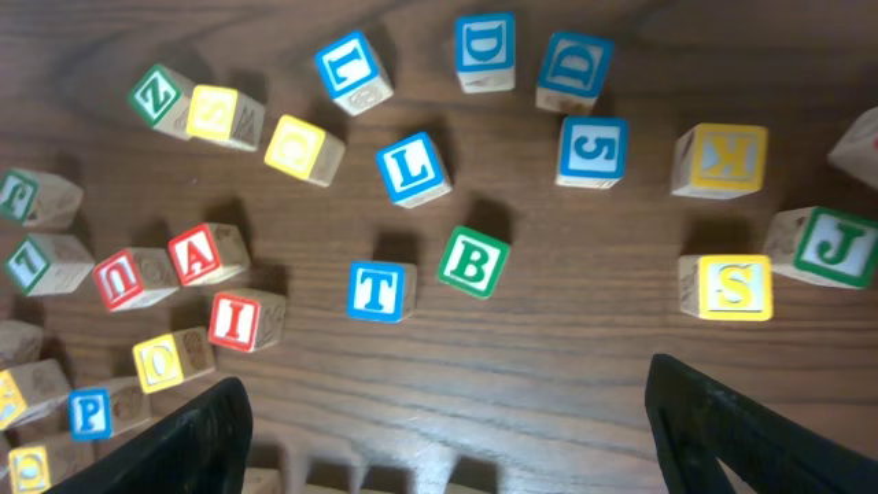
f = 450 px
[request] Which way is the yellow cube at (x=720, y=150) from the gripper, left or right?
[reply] right
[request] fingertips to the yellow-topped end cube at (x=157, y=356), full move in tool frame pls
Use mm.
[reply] left by 167 mm, down by 99 mm, forward by 139 mm
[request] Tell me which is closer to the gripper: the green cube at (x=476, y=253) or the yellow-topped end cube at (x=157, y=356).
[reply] the green cube
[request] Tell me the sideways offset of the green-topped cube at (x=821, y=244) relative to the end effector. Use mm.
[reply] right by 172 mm
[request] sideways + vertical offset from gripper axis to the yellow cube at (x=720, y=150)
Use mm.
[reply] right by 133 mm, up by 26 mm
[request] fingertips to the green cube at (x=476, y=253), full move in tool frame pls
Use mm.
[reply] right by 20 mm, down by 27 mm, forward by 134 mm
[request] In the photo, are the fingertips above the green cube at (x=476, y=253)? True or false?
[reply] false
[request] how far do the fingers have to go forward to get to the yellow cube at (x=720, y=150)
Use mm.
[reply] 135 mm
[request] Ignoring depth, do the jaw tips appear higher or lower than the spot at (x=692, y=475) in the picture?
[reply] higher
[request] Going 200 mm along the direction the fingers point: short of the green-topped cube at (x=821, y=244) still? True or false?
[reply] false
